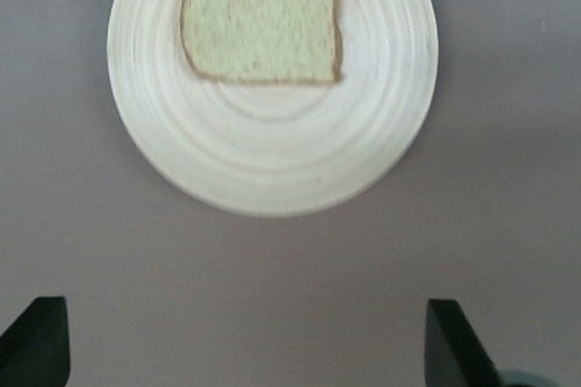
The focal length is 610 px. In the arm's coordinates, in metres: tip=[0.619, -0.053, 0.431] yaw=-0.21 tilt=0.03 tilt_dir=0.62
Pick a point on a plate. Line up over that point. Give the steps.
Plate: pixel (265, 154)
Going straight down, the gripper lands at: (266, 141)
Offset right in the image ≈ -0.001 m
Offset up in the image ≈ -0.013 m
Image right, in the arm's axes = (cos(yaw), sin(yaw)) = (cos(-0.21), sin(-0.21)) = (0.978, -0.208)
Image up, in the arm's axes = (-sin(yaw), cos(yaw)) = (0.208, 0.978)
Move = offset right · image right + offset up · image up = -0.001 · (0.978, -0.208) + (-0.013) · (0.208, 0.978) = (-0.004, -0.013) m
Target = tip + move = (0.619, -0.053) + (-0.004, -0.013) = (0.615, -0.066) m
Distance to move = √((-0.004)² + (-0.013)²) = 0.014 m
Lined up to begin with (within 0.02 m)? 0.014 < 0.02, so yes
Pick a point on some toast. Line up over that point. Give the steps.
Toast: pixel (262, 19)
Going straight down, the gripper lands at: (266, 141)
Offset right in the image ≈ -0.001 m
Offset up in the image ≈ 0.115 m
Image right, in the arm's axes = (cos(yaw), sin(yaw)) = (cos(-0.21), sin(-0.21)) = (0.978, -0.208)
Image up, in the arm's axes = (-sin(yaw), cos(yaw)) = (0.208, 0.978)
Move = offset right · image right + offset up · image up = -0.001 · (0.978, -0.208) + 0.115 · (0.208, 0.978) = (0.023, 0.113) m
Target = tip + move = (0.619, -0.053) + (0.023, 0.113) = (0.642, 0.060) m
Distance to move = √(0.023² + 0.113²) = 0.115 m
Lined up to begin with (within 0.02 m)? 0.115 ≥ 0.02, so no
